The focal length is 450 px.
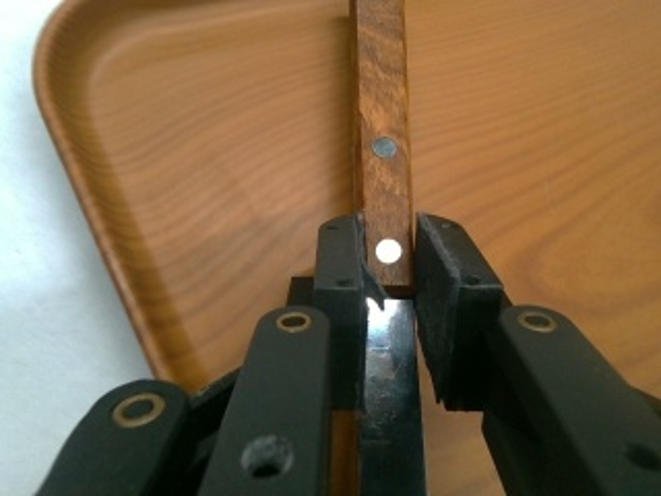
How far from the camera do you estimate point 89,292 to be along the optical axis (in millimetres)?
103

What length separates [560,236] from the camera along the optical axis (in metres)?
0.143

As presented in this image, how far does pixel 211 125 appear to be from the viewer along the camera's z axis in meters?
0.121

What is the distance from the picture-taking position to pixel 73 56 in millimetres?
110

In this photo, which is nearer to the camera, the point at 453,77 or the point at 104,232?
the point at 104,232

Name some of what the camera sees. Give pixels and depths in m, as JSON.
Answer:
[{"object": "dark blade", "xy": [389, 404], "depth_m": 0.090}, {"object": "brown wooden handle", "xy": [385, 156], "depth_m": 0.102}, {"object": "wooden tray", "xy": [604, 145], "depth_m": 0.161}]

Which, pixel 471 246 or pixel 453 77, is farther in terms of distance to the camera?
pixel 453 77

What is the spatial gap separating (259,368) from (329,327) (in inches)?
0.54

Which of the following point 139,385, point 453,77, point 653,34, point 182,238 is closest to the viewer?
point 139,385

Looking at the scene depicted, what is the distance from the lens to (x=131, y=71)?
0.118 meters

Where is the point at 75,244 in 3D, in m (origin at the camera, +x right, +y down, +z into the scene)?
(-0.059, -0.001, 0.105)

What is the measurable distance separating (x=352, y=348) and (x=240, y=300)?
0.138 feet

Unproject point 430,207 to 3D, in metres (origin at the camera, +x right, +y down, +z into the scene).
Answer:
(0.030, -0.012, 0.132)

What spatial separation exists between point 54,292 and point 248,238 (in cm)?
4.5

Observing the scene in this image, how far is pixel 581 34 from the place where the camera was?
0.579 ft

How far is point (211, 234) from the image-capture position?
0.112 meters

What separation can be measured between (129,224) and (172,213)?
0.010 m

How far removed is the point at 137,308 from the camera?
0.091m
